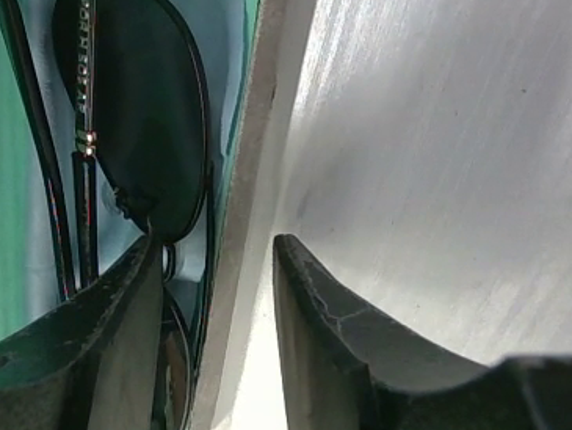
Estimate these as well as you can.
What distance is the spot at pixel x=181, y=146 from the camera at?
around 13.7 centimetres
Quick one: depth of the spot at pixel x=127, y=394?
around 8.7 centimetres
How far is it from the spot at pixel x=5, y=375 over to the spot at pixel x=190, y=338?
around 9.4 centimetres
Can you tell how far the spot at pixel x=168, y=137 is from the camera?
around 13.7 centimetres
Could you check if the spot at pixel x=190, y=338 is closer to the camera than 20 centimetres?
yes
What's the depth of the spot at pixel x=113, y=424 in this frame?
around 7.5 centimetres
